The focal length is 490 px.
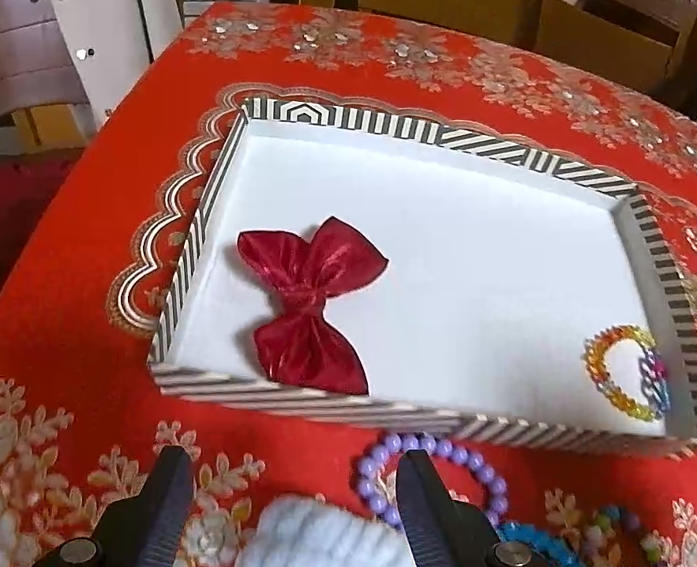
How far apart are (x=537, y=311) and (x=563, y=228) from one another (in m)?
0.096

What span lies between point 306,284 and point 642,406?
22.7 cm

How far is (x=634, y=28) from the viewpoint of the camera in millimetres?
886

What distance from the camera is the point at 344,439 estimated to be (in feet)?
0.769

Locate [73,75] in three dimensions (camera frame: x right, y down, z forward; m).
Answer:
(-0.486, -0.402, 0.734)

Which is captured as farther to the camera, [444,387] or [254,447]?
[444,387]

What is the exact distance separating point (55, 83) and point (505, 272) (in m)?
0.847

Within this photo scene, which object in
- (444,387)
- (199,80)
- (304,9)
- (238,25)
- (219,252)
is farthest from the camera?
(304,9)

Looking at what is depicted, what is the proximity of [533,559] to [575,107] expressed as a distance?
1.863 feet

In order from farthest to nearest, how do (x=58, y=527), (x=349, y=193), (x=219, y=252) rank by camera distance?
(x=349, y=193), (x=219, y=252), (x=58, y=527)

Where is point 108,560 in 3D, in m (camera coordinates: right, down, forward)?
(-0.041, 0.047, 0.067)

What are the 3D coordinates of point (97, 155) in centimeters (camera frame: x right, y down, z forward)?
(-19.4, -10.7, 34.1)

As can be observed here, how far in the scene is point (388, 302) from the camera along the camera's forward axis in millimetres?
285

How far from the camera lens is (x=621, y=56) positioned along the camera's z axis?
33.68 inches

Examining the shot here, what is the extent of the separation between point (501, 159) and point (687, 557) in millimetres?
315

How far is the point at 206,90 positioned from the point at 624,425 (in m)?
0.427

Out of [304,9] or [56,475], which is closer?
[56,475]

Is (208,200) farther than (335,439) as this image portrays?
Yes

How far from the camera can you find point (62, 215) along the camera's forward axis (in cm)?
29.9

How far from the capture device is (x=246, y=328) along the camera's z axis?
0.262 meters

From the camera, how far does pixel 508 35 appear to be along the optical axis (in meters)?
0.919

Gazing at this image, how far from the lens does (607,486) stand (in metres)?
0.238

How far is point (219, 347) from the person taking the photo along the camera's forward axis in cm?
25.2
